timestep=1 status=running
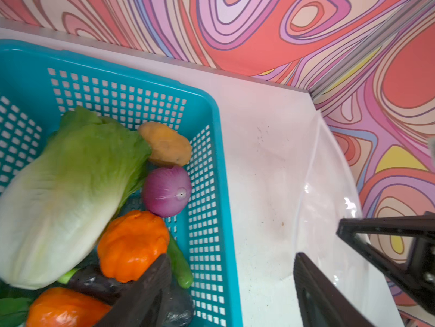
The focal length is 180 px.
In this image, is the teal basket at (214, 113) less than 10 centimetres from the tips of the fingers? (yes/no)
No.
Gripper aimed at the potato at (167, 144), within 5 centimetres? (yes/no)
No.
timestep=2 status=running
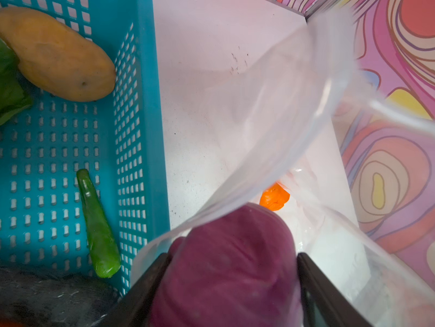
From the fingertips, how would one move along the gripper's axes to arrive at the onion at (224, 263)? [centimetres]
I'd say 0.3 centimetres to the left, 2.1 centimetres up and 1.3 centimetres back.
